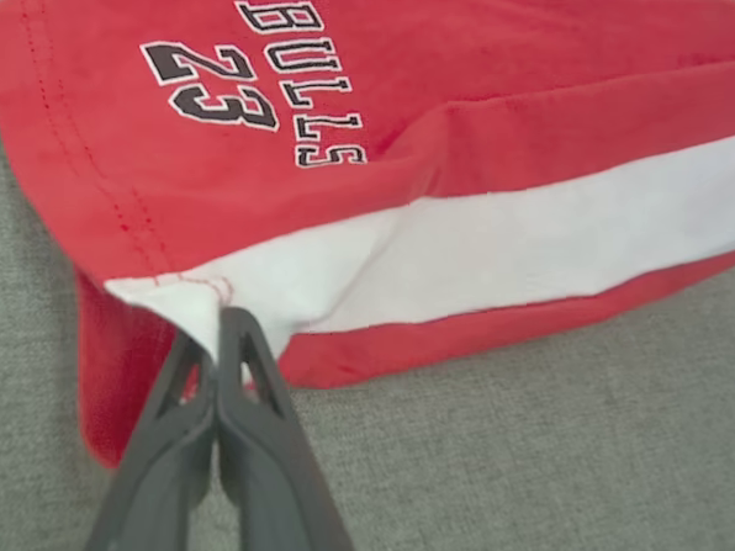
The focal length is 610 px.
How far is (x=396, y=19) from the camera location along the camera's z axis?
0.195 metres

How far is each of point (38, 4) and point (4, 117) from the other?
37mm

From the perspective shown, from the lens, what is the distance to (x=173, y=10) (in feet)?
0.534

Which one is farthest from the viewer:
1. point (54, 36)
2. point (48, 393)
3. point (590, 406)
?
point (590, 406)

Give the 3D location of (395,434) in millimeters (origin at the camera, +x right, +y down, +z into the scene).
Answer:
(6, 36, 145)

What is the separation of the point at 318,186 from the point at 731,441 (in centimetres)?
14.9

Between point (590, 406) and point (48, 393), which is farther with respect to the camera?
point (590, 406)

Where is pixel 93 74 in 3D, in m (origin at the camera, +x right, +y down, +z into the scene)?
(-0.069, -0.052, 0.143)

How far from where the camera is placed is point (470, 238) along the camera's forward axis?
0.171 m

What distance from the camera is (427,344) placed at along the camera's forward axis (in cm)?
15.5

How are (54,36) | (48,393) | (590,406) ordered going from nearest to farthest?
(48,393), (54,36), (590,406)

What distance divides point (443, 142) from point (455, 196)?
15 mm

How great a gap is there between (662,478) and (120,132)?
169mm

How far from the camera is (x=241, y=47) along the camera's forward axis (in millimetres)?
171

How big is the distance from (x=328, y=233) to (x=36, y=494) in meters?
0.077

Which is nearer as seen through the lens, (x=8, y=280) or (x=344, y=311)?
(x=8, y=280)

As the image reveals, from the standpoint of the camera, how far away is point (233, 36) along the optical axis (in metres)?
0.171

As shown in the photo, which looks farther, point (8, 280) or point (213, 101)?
point (213, 101)

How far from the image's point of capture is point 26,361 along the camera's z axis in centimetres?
10.9

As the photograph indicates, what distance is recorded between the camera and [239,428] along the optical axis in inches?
2.92

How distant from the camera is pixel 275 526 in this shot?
6.4cm

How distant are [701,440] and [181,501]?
17.6 cm

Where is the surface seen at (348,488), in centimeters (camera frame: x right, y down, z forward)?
(-0.4, 4.6, 13.4)
